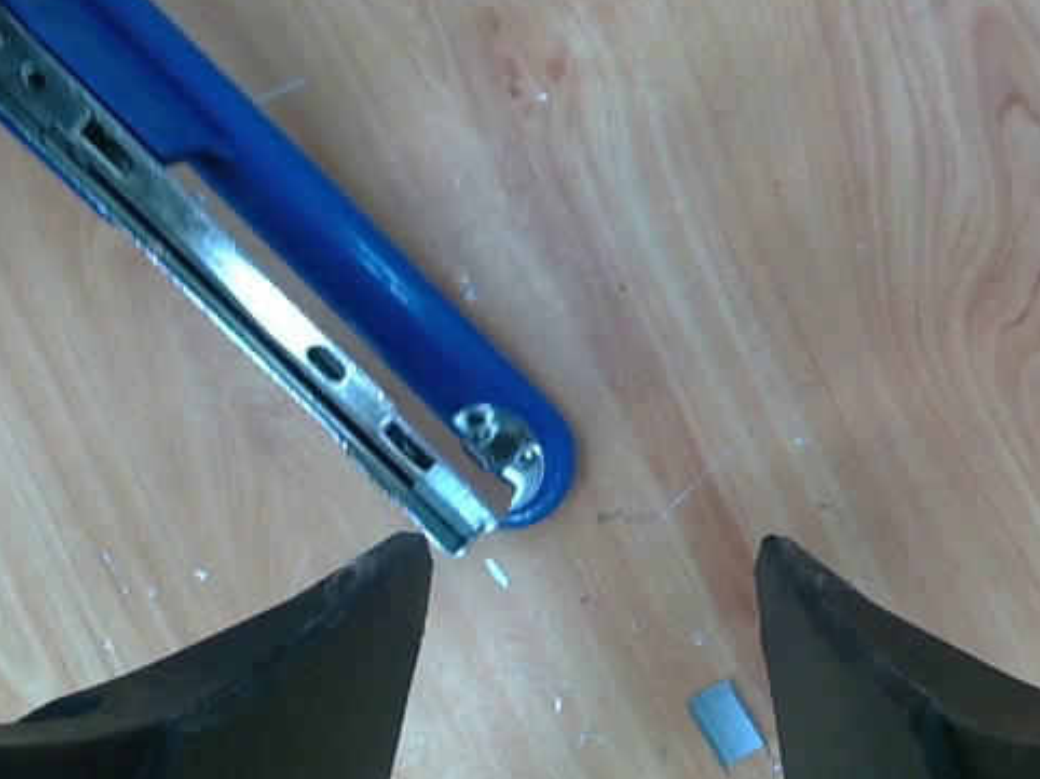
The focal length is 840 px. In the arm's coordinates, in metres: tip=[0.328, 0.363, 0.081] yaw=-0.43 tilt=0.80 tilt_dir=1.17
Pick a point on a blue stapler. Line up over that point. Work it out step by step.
Blue stapler: at (63, 50)
Going straight down, the gripper lands at: (607, 510)
Error right in the picture ~ -0.097 m
Error up in the picture ~ 0.091 m
Picture right, in the arm's axes = (cos(yaw), sin(yaw)) = (cos(-0.43), sin(-0.43)) = (0.909, -0.417)
Picture up, in the arm's axes = (-sin(yaw), cos(yaw)) = (0.417, 0.909)
Move = error right * picture right + error up * picture up = -0.097 * (0.909, -0.417) + 0.091 * (0.417, 0.909) = (-0.050, 0.123) m
Goal = tip + move = (0.328, 0.363) + (-0.050, 0.123) = (0.278, 0.486) m
Distance to move = sqrt((-0.050)**2 + 0.123**2) = 0.133 m
Lined up to begin with (within 0.02 m)? 0.133 >= 0.02, so no
